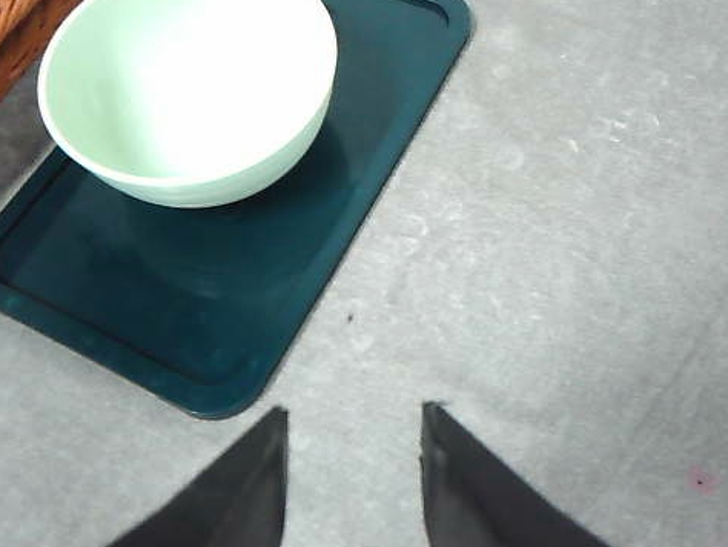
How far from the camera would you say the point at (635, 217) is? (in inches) Looks like 13.2 in.
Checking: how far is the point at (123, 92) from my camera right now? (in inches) About 13.4 in.
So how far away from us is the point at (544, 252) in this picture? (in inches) It's about 12.9 in away.
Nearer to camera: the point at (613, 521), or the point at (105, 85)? The point at (613, 521), I think.
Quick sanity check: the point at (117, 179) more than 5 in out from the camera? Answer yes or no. yes
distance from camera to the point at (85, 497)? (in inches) The point at (85, 497) sits about 11.5 in away.
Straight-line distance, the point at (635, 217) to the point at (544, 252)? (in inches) About 1.9 in apart.
